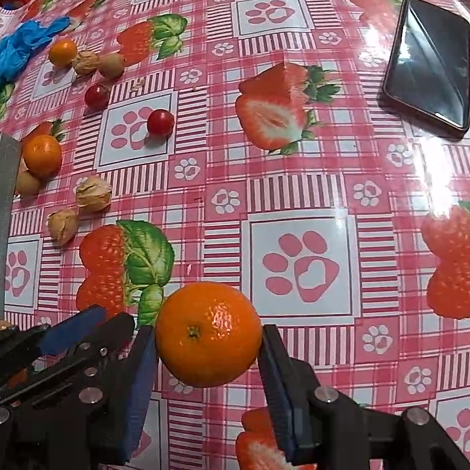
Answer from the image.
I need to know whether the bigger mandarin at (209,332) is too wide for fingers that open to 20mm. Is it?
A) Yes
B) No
A

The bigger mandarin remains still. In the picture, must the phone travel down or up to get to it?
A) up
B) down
B

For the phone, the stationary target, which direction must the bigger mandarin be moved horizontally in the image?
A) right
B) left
A

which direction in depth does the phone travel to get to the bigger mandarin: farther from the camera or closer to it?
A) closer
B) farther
A

